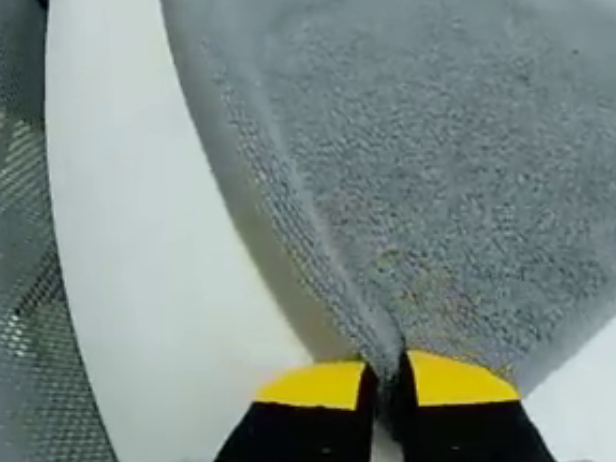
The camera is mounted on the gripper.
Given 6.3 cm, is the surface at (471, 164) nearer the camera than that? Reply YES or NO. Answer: NO
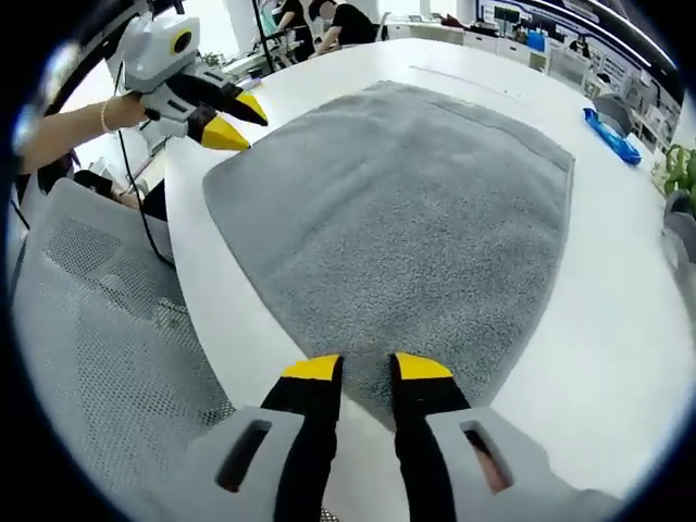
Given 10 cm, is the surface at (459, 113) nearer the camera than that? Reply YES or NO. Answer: NO
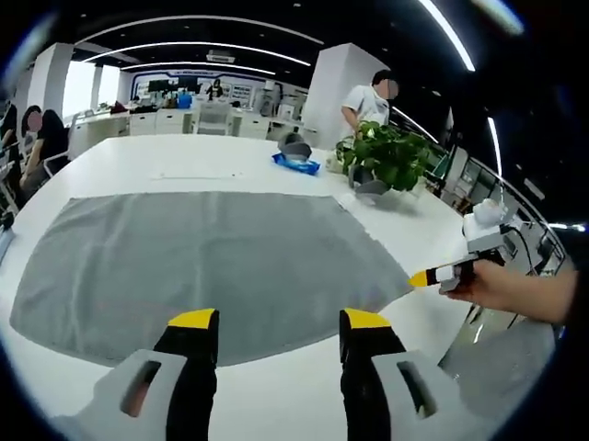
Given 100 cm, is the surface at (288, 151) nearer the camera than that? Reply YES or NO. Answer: YES
